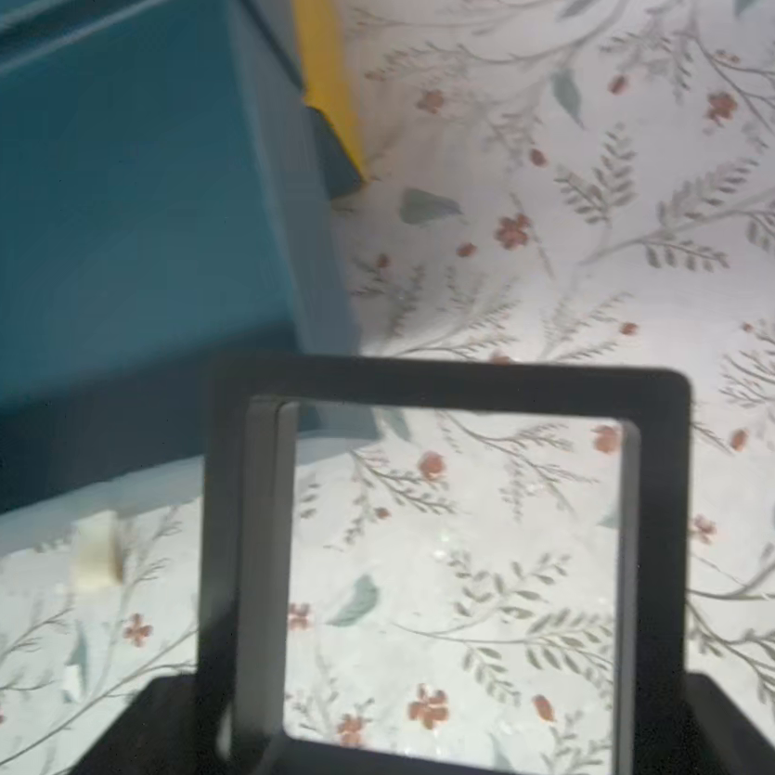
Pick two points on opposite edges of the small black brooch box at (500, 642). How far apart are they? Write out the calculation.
True span ~ 6.9 cm
Edge pixels: (197, 629), (685, 651)
Span in pixels = sqrt((685 - 197)**2 + (651 - 629)**2) = 488 px
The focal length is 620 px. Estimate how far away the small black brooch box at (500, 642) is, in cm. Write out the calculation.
Distance = focal length * true span / span in pixels = 620 * 6.9 / 488 = 8.8 cm
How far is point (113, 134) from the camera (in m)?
0.256
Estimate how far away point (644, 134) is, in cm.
29.4
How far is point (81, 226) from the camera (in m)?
0.253
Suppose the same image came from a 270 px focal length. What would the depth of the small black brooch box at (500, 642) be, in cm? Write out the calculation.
Distance = focal length * true span / span in pixels = 270 * 6.9 / 488 = 3.8 cm
